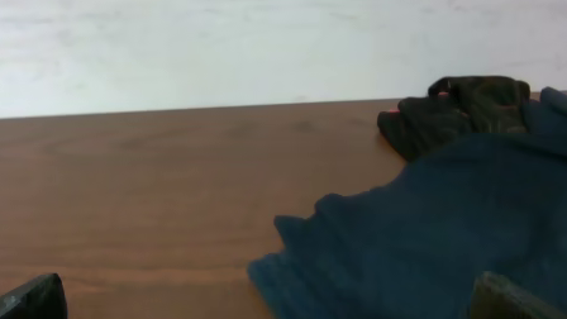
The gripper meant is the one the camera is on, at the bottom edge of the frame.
Query: Along the line the hand is pointing, how far ahead of the fingertips does the navy cloth at [539, 208] lie?
Result: To be level with the navy cloth at [539, 208], the gripper must still advance 20.7 centimetres.
Query: The navy cloth at [539, 208] left of the gripper? True or false?
Result: false
